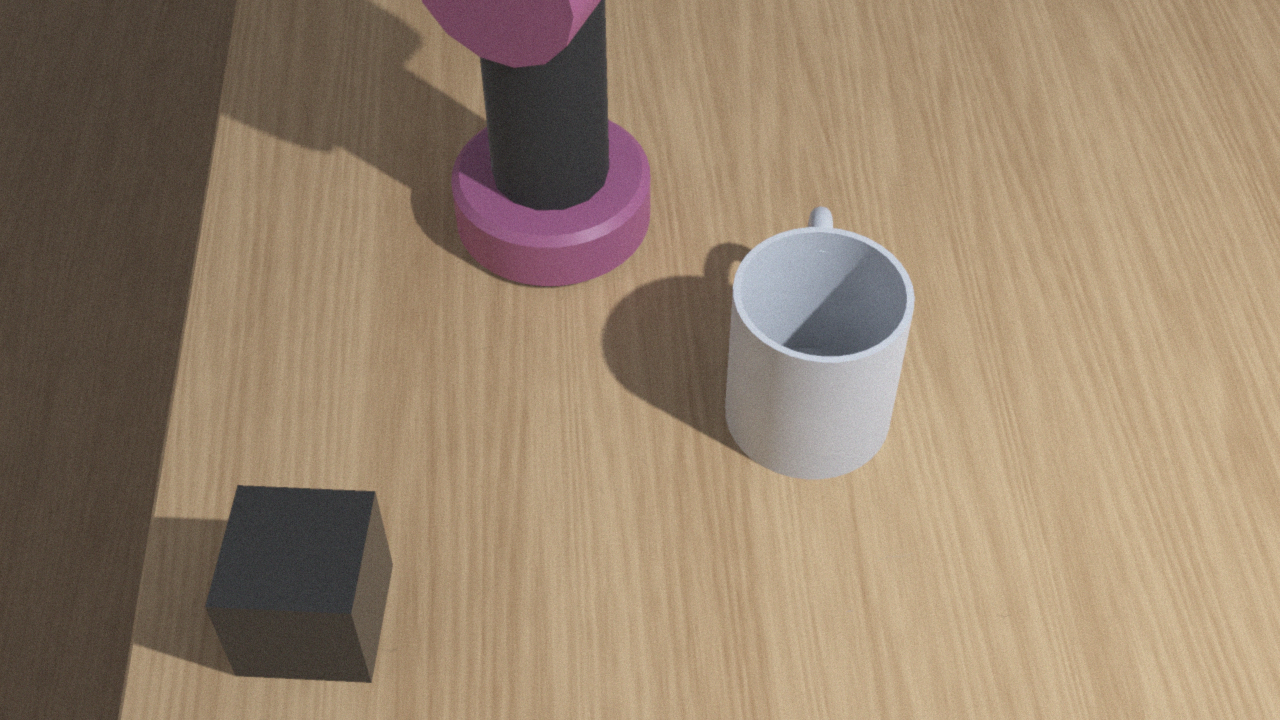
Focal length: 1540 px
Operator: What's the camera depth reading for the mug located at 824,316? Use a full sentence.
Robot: Seen from the camera, the mug located at 824,316 lies at a depth of 70.2 centimetres.
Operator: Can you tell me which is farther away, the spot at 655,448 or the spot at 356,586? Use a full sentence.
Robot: Between the spot at 356,586 and the spot at 655,448, the one that lies farther from the camera is the spot at 655,448.
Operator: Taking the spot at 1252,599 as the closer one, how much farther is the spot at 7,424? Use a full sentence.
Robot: Taking the spot at 1252,599 as the reference, the spot at 7,424 is farther away by 99.9 centimetres.
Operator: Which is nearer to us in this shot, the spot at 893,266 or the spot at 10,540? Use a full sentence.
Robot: Comparing the spot at 893,266 and the spot at 10,540, the smaller distance from the camera belongs to the spot at 893,266.
